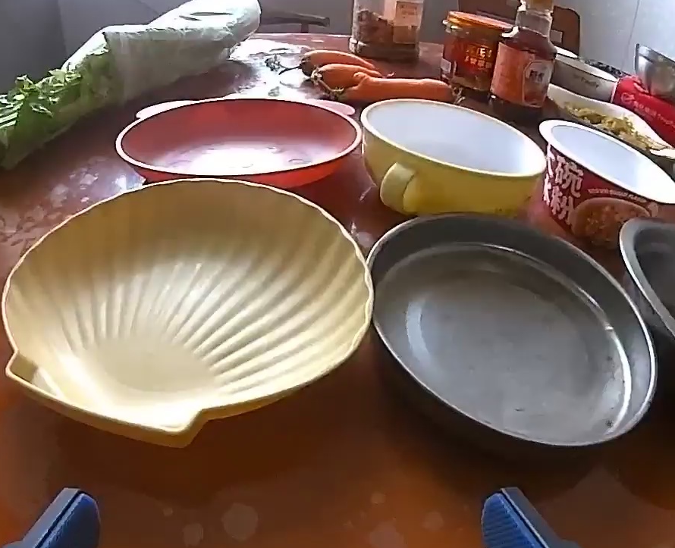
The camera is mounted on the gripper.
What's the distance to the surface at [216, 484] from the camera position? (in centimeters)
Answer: Around 13.5 centimeters
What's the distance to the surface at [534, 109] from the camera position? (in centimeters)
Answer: Around 44.3 centimeters
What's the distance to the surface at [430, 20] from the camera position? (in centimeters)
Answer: Around 136.5 centimeters
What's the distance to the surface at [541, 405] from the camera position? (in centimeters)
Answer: Around 17.1 centimeters
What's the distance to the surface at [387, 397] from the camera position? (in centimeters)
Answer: Around 16.9 centimeters
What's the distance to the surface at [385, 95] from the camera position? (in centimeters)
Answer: Around 41.4 centimeters
